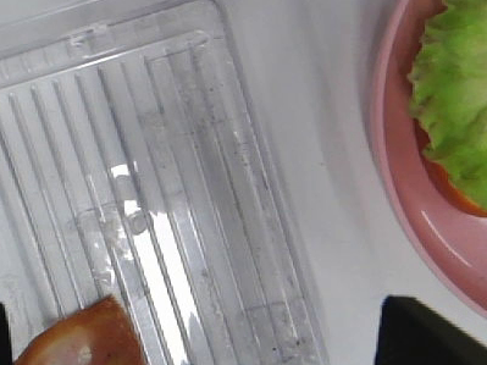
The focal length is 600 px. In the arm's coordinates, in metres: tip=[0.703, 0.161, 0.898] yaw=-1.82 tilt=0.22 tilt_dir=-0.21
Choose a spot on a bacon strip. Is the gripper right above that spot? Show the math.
Bacon strip: pixel (87, 355)
Going straight down, the gripper lands at: (187, 199)
Offset right in the picture ~ -0.046 m
Offset up in the picture ~ -0.077 m
Picture right, in the arm's axes = (cos(yaw), sin(yaw)) = (cos(-1.82), sin(-1.82)) = (-0.247, -0.969)
Picture up, in the arm's axes = (-sin(yaw), cos(yaw)) = (0.969, -0.247)
Move = offset right * picture right + offset up * picture up = -0.046 * (-0.247, -0.969) + (-0.077) * (0.969, -0.247) = (-0.063, 0.064) m
Goal = tip + move = (0.703, 0.161) + (-0.063, 0.064) = (0.640, 0.225) m
Length of the move = sqrt((-0.063)**2 + 0.064**2) = 0.090 m
Lined up (within 0.02 m)? 0.090 >= 0.02, so no
